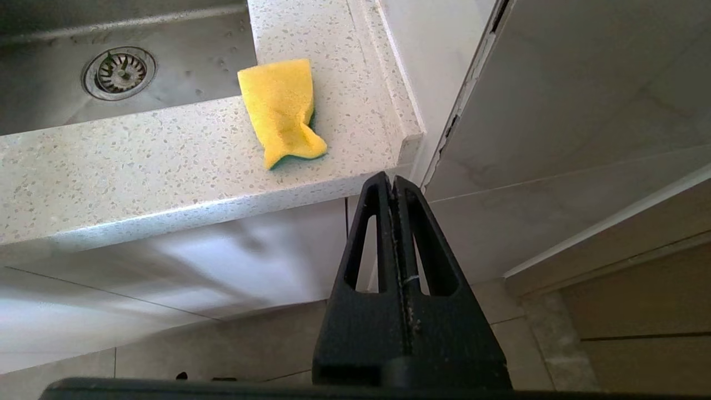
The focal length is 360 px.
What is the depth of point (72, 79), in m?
0.601
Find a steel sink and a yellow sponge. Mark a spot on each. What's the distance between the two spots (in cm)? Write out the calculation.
Steel sink: at (45, 94), depth ≈ 58.6 cm
Yellow sponge: at (283, 105), depth ≈ 27.5 cm
Offset across the image ≈ 47.2 cm
Depth offset = 58.6 − 27.5 = 31.1 cm
Straight-line distance = √(offset across the image² + depth offset²) = √(47.2² + 31.1²) = 56.5 cm
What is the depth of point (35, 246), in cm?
25.2
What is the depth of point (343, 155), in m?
0.270
